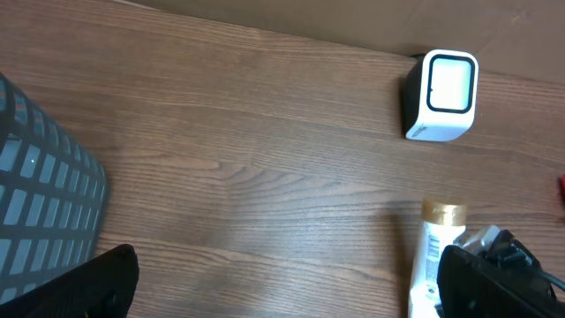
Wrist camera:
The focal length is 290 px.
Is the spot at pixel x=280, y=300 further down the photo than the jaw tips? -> yes
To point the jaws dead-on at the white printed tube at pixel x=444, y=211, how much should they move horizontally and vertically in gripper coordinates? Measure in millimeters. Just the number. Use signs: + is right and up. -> 185, -126
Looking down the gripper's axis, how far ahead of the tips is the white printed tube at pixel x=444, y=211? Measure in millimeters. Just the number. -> 199
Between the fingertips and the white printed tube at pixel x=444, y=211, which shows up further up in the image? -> the white printed tube at pixel x=444, y=211
